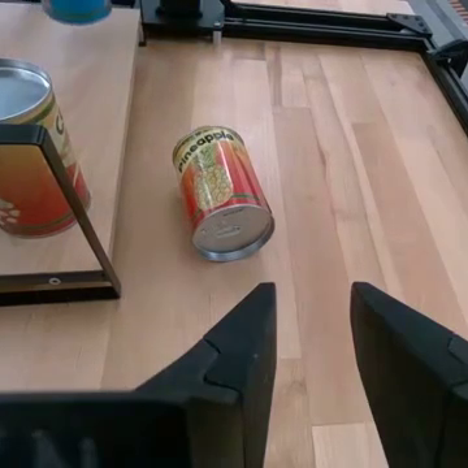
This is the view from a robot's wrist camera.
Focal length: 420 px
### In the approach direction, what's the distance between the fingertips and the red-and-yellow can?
21 cm

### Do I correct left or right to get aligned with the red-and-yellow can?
Left

